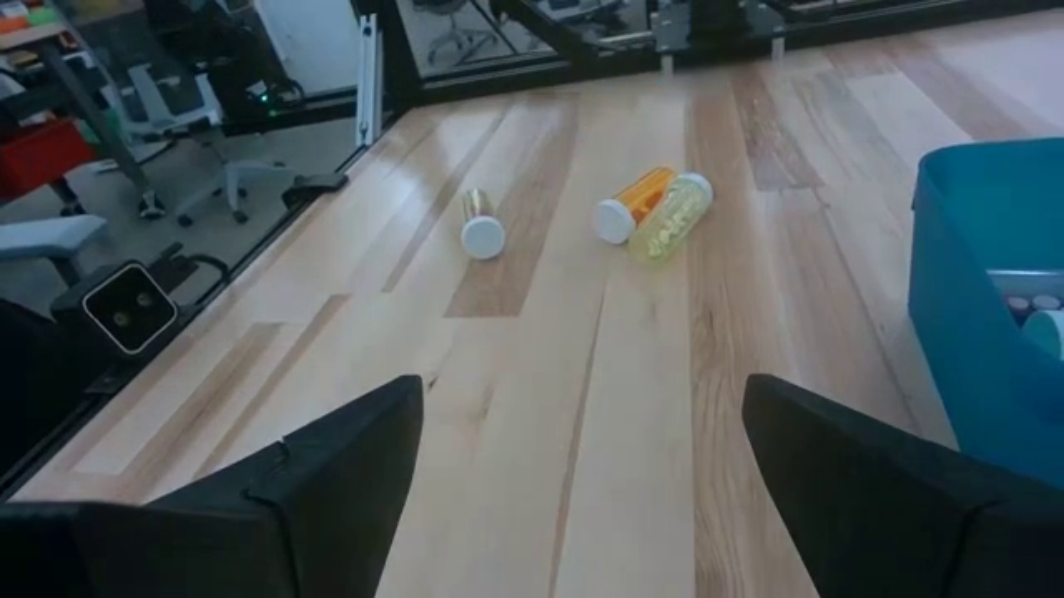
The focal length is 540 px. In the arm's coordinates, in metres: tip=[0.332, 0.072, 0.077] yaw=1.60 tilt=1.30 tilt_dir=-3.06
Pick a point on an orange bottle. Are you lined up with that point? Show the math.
Orange bottle: pixel (634, 198)
Going straight down, the gripper lands: below the picture
Error right in the picture ≈ 0.037 m
Error up in the picture ≈ 0.221 m
Picture right, in the arm's axes = (cos(yaw), sin(yaw)) = (cos(1.60), sin(1.60)) = (-0.029, 1.000)
Picture up, in the arm's axes = (-sin(yaw), cos(yaw)) = (-1.000, -0.029)
Move = error right × picture right + error up × picture up = 0.037 × (-0.029, 1.000) + 0.221 × (-1.000, -0.029) = (-0.222, 0.031) m
Target = tip + move = (0.332, 0.072) + (-0.222, 0.031) = (0.110, 0.103) m
Length of the move = √((-0.222)² + 0.031²) = 0.224 m
Lined up (within 0.02 m)? 0.224 ≥ 0.02, so no
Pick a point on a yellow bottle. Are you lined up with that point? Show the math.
Yellow bottle: pixel (669, 216)
Going straight down, the gripper lands: below the picture
Error right in the picture ≈ 0.054 m
Error up in the picture ≈ 0.202 m
Picture right, in the arm's axes = (cos(yaw), sin(yaw)) = (cos(1.60), sin(1.60)) = (-0.029, 1.000)
Picture up, in the arm's axes = (-sin(yaw), cos(yaw)) = (-1.000, -0.029)
Move = error right × picture right + error up × picture up = 0.054 × (-0.029, 1.000) + 0.202 × (-1.000, -0.029) = (-0.204, 0.048) m
Target = tip + move = (0.332, 0.072) + (-0.204, 0.048) = (0.128, 0.120) m
Length of the move = √((-0.204)² + 0.048²) = 0.210 m
Lined up (within 0.02 m)? 0.210 ≥ 0.02, so no
